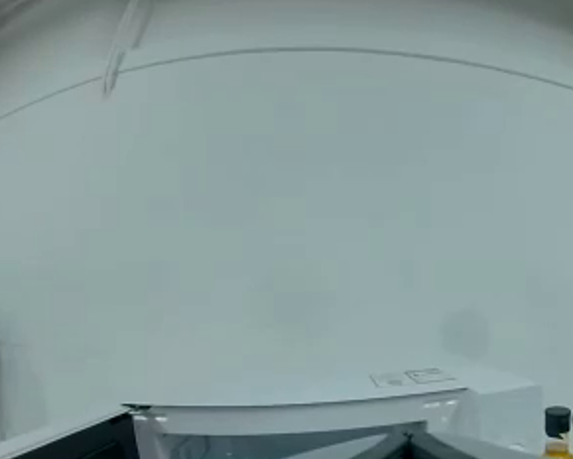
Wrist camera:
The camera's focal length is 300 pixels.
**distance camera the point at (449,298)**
The z-distance from the camera to the point at (449,298) is 83.4 centimetres.

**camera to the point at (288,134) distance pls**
The picture puts the point at (288,134) at a depth of 109.8 centimetres.

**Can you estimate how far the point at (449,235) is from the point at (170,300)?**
In the real scene, the point at (170,300) and the point at (449,235) are separated by 95.9 centimetres, point to point.

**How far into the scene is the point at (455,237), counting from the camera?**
The distance between the lens and the point at (455,237) is 88.6 centimetres.

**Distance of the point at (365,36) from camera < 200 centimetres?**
yep

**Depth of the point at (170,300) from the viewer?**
The camera is separated from the point at (170,300) by 101.4 centimetres.

